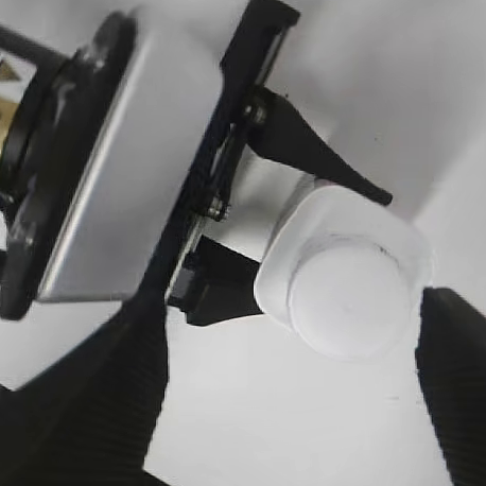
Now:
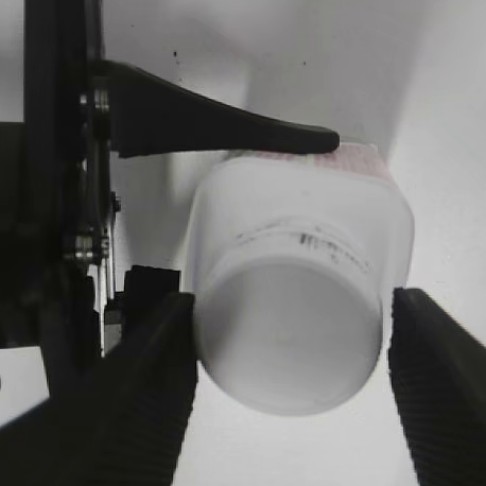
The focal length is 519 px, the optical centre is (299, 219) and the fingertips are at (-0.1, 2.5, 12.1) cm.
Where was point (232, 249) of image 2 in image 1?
[330, 242]
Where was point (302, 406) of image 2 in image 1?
[348, 353]
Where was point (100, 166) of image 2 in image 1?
[231, 157]
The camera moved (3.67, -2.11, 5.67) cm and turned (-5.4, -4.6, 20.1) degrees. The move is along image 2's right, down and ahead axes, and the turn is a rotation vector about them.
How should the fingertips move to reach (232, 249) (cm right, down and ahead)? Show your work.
Same point in image 1: (330, 242)
Lens distortion: small
With the camera's turn undone = (330, 242) rotated by (5.4, 4.6, -20.1) degrees = (369, 175)
Parallax in x = 369 − 232 = 137 px
Pixels from centre = 369 − 299 = 70 px
Depth = (focal length × move right − pixels from centre × move ahead) / parallax = (519 × 3.67 − 70 × 5.67) / 137 = (1904.73 − 396.9) / 137 = 1507.83 / 137 = 11.0 cm
Right of the camera = (x − centre x) × depth / focal length = (232 − 299) × 11.0 / 519 = -1.4 cm
Down from the camera = (y − centre y) × depth / focal length = (249 − 219) × 11.0 / 519 = 0.6 cm
Offset = (right, down, depth) − fingertips = (-1.4, 0.6, 11.0) − (-0.1, 2.5, 12.1) = (-1.3, -1.9, -1.1) cm
Would closing now pinch that exact spot? no
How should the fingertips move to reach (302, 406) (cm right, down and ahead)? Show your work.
Same point in image 1: (348, 353)
Lens distortion: small
With the camera's turn undone = (348, 353) rotated by (5.4, 4.6, -20.1) degrees = (423, 272)
Parallax in y = 272 − 406 = -134 px
Pixels from centre = 272 − 219 = 53 px
Depth = (focal length × move down − pixels from centre × move ahead) / parallax = (519 × (-2.11) − 53 × 5.67) / (-134) = (-1095.09 − 300.51) / (-134) = -1395.6 / (-134) = 10.4 cm
Right of the camera = (x − centre x) × depth / focal length = (302 − 299) × 10.4 / 519 = 0.1 cm
Down from the camera = (y − centre y) × depth / focal length = (406 − 219) × 10.4 / 519 = 3.7 cm
Offset = (right, down, depth) − fingertips = (0.1, 3.7, 10.4) − (-0.1, 2.5, 12.1) = (0.2, 1.2, -1.7) cm
Would closing now pinch that exact spot? yes
